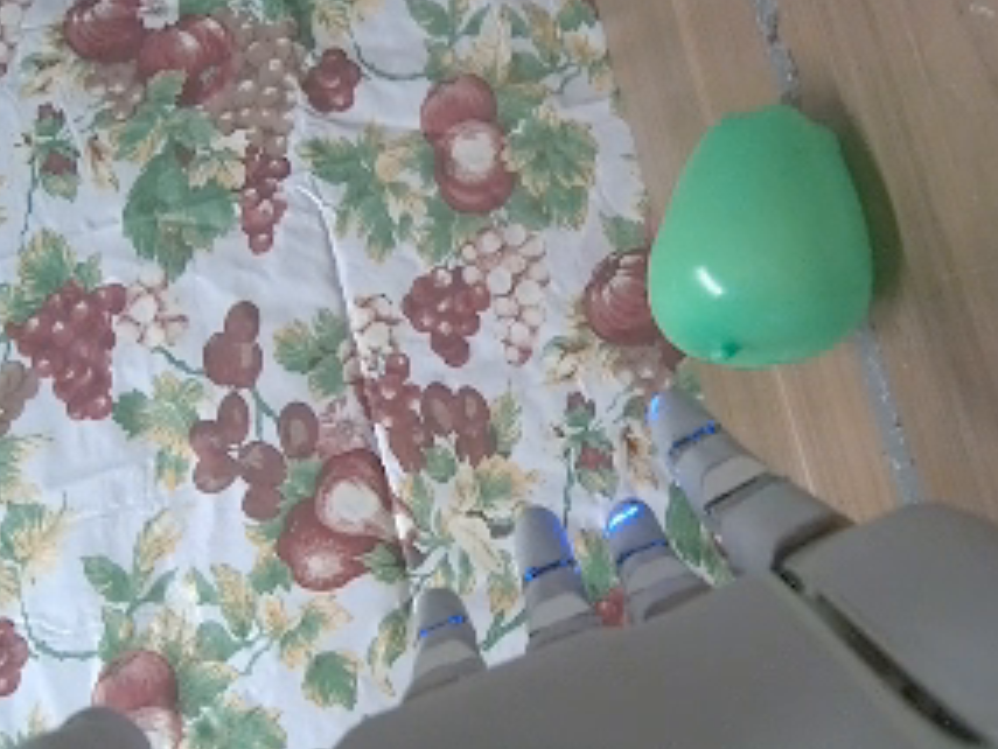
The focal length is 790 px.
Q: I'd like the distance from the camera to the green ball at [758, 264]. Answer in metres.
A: 0.225 metres.
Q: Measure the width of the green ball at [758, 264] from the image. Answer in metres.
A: 0.060 metres.
